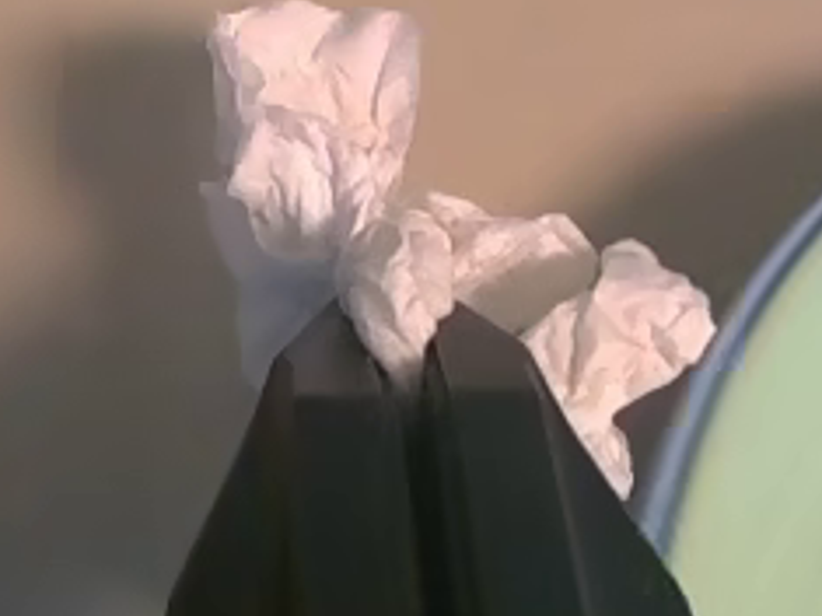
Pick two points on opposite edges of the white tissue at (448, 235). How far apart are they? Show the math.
Actual span ≈ 4.9 cm
Endpoints: (226, 165), (709, 318)
Span in the image = √((709 − 226)² + (318 − 165)²) = 507 px
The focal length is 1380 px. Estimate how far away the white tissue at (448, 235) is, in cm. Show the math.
Depth = focal length × actual span / span in the image = 1380 × 4.9 / 507 = 13.3 cm
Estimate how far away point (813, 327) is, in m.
0.15
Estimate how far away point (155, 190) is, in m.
0.16
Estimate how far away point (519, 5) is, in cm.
18.6
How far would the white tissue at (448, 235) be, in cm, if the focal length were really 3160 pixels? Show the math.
Depth = focal length × actual span / span in the image = 3160 × 4.9 / 507 = 30.5 cm
